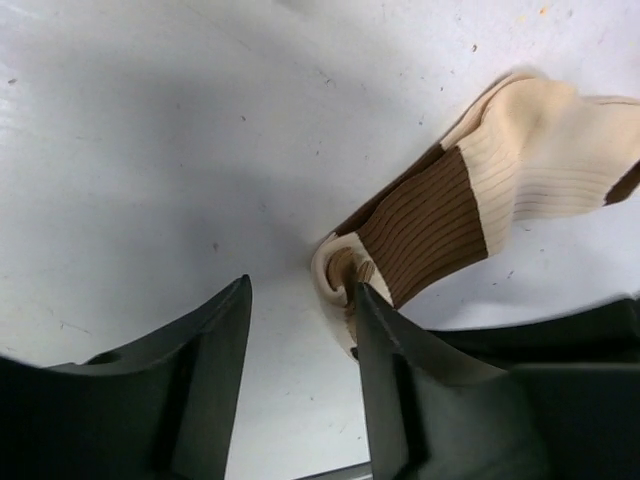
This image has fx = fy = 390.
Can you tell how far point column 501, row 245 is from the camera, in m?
~0.233 meters.
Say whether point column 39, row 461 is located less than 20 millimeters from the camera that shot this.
No.
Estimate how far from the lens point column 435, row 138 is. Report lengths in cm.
~18.7 centimeters.
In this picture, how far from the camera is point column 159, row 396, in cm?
~6.6 centimeters.
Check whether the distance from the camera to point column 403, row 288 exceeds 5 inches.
Yes.
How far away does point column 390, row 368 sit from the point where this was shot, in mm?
~78 millimeters.
